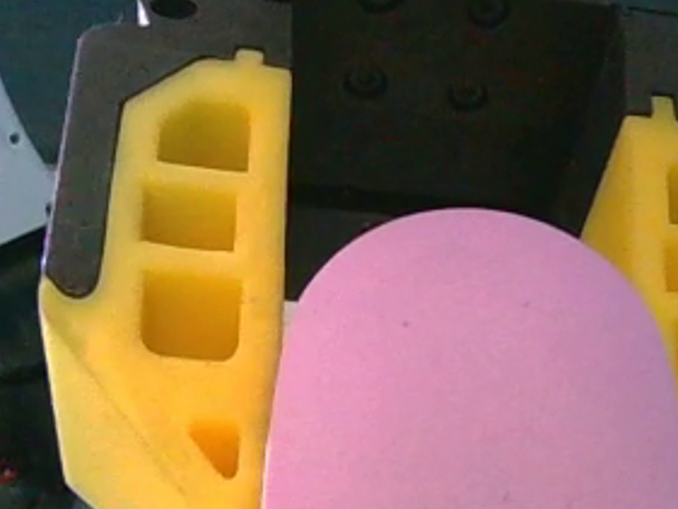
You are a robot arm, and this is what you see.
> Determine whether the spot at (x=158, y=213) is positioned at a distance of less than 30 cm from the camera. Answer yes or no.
Yes.
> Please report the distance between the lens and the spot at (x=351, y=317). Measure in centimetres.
It's 9.1 cm away.
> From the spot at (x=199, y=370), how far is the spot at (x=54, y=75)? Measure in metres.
That's roughly 0.740 m.
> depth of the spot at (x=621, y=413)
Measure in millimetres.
84 mm.
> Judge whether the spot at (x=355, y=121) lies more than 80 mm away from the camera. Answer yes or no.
Yes.
